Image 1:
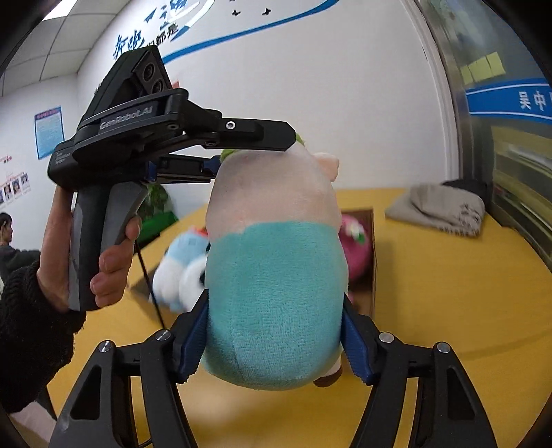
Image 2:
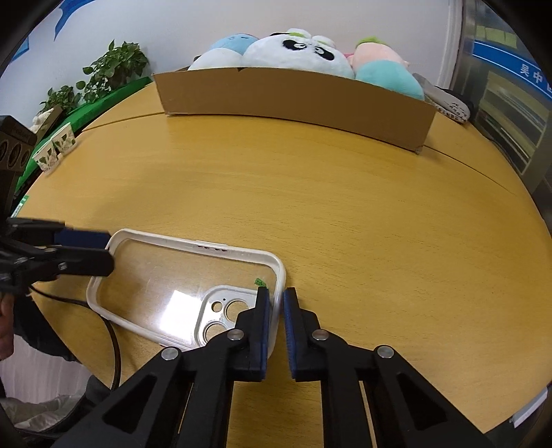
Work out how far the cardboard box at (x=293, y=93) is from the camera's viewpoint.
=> 0.233 m
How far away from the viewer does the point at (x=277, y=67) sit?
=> 0.210 m
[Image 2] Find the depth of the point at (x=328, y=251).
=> 0.150 m
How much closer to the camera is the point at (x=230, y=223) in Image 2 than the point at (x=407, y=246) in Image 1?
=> 0.258 m
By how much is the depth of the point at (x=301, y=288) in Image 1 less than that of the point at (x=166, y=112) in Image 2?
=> 0.203 m
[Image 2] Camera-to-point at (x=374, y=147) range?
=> 0.237 m
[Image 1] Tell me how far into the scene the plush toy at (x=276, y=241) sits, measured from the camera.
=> 0.111 m
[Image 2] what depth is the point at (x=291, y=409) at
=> 0.089 m
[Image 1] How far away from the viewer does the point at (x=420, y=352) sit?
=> 0.063 m
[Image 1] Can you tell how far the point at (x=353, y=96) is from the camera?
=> 0.693 m
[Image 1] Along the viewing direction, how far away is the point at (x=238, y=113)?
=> 0.914 m
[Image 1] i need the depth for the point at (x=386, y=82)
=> 0.600 m
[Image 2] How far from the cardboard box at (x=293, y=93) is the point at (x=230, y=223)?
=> 0.203 m
